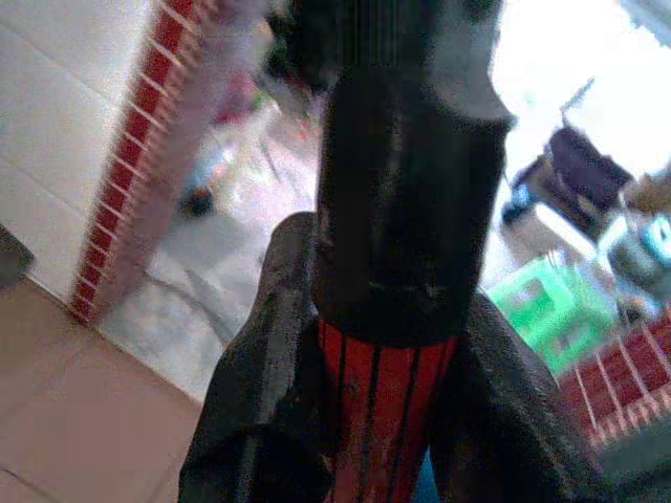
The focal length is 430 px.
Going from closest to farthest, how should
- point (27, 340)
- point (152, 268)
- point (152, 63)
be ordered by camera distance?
point (152, 63) < point (27, 340) < point (152, 268)

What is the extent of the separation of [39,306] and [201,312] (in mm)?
335

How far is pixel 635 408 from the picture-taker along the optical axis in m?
0.682

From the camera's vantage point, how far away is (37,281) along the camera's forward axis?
0.896m

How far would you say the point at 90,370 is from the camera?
0.842 meters

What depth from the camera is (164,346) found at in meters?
0.950

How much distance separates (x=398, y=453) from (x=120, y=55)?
2.312 feet

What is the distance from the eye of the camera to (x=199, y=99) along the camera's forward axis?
68.1cm

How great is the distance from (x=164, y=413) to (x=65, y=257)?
1.204ft

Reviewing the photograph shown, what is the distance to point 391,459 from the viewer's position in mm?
68

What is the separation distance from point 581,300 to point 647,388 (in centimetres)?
78.8

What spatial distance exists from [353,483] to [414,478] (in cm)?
1.2

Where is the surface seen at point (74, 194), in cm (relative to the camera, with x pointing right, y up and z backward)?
(-47.3, 10.1, -76.1)

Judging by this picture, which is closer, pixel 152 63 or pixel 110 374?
pixel 152 63

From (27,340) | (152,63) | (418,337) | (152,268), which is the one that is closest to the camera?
(418,337)

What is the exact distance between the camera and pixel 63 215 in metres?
0.795

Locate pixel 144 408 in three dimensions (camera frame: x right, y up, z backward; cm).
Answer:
(-38.8, -31.2, -84.4)

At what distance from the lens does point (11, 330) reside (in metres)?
0.818

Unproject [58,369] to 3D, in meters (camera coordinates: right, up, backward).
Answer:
(-0.539, -0.227, -0.814)

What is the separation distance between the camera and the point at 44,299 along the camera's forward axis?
0.890 m

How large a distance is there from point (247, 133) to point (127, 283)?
49.3 cm

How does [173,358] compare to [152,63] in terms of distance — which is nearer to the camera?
[152,63]

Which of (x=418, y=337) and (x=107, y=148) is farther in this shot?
(x=107, y=148)
